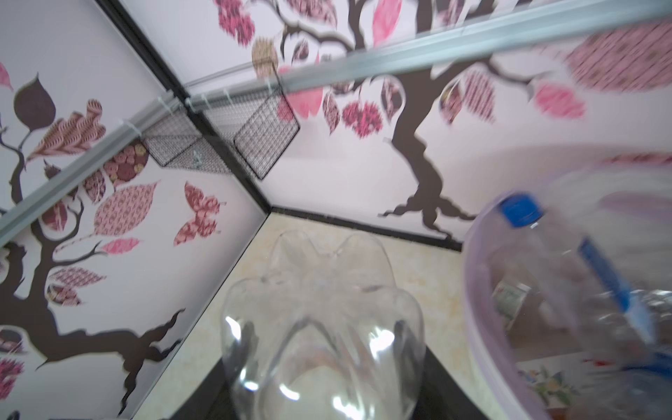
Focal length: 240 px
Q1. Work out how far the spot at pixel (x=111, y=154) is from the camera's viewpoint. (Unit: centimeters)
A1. I'd estimate 50.9 centimeters.

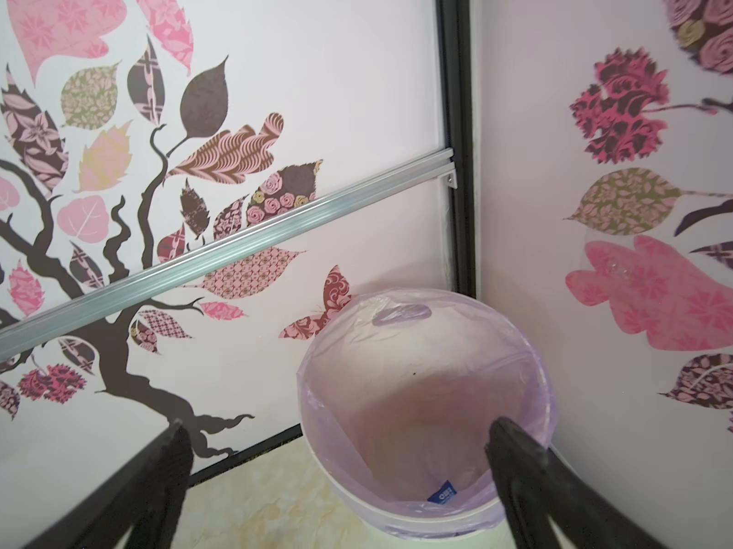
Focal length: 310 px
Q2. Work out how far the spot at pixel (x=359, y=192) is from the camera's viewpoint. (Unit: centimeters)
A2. I'd estimate 46.7 centimeters.

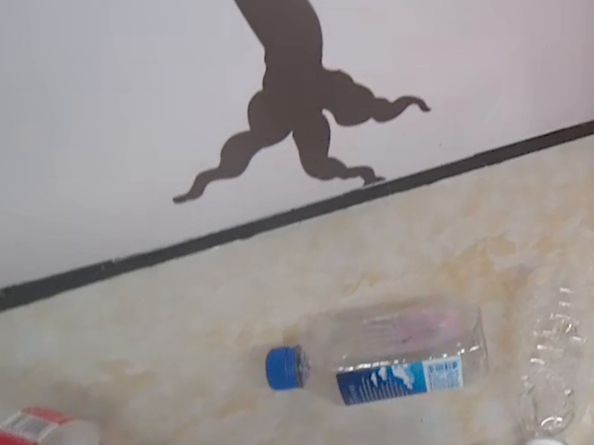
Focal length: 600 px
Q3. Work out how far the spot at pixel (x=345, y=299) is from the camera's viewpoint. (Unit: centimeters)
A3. I'd estimate 53.9 centimeters.

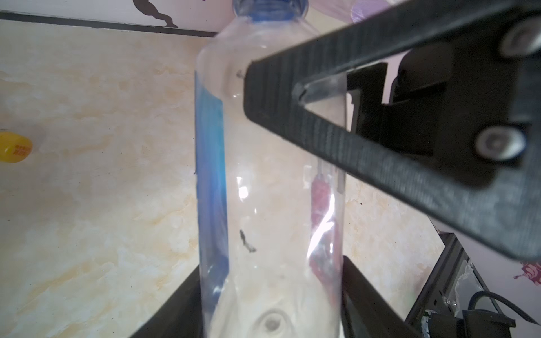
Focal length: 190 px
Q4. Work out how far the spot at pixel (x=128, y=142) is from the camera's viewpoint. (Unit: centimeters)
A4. I'd estimate 28.5 centimeters.

